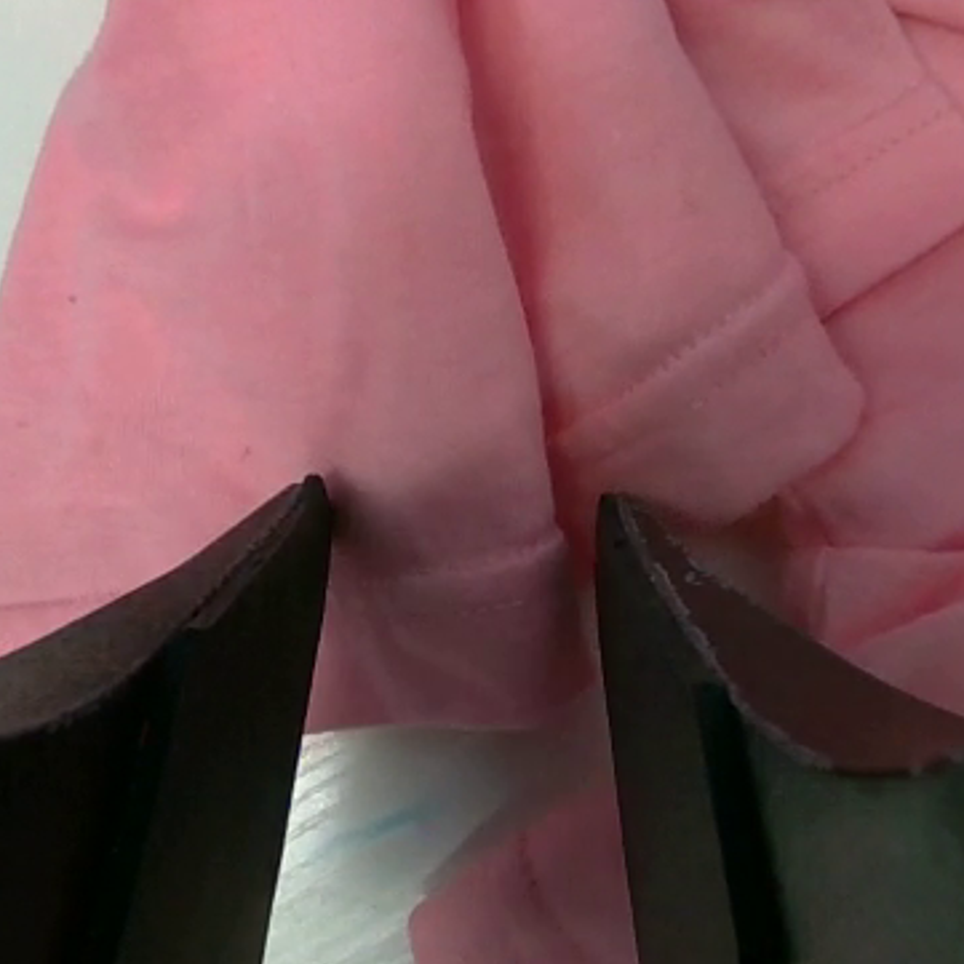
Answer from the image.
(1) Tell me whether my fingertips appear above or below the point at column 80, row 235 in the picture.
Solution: below
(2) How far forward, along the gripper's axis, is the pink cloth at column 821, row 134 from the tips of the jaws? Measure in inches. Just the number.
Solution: 1.7
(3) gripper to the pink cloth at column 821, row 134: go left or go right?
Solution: right
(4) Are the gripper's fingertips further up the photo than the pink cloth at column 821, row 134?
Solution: no
